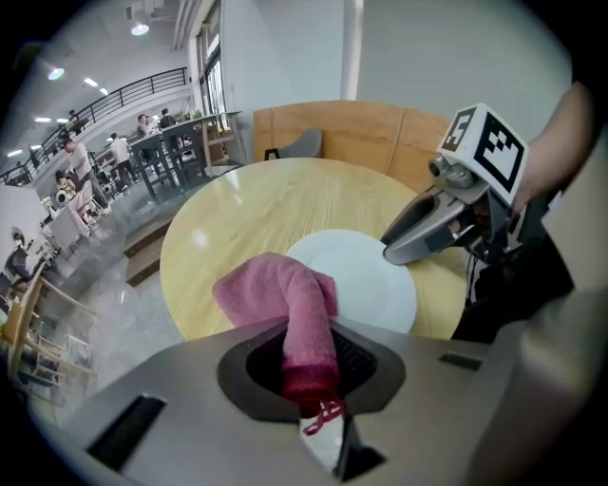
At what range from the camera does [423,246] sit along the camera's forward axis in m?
0.13

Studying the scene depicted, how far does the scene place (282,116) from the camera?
3.527 ft

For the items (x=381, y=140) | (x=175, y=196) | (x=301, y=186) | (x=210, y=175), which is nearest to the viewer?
(x=301, y=186)

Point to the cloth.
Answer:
[285, 304]

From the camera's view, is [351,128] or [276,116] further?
[276,116]

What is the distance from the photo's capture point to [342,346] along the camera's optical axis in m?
0.07

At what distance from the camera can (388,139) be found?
659mm

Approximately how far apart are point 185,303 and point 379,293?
0.739ft

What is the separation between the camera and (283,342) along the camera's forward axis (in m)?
0.07

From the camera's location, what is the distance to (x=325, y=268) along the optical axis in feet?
0.56

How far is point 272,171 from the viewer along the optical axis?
14.96 inches

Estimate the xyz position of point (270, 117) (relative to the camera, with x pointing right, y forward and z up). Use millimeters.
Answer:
(-362, 1174, 1297)

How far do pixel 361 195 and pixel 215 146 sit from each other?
10.236 ft

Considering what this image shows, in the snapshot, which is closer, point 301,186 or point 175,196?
point 301,186

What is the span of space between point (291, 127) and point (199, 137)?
4.464 feet

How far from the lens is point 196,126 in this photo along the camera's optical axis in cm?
125.1

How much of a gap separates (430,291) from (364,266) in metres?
0.10

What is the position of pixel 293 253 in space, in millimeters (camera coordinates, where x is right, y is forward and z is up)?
(-15, 176, -14)
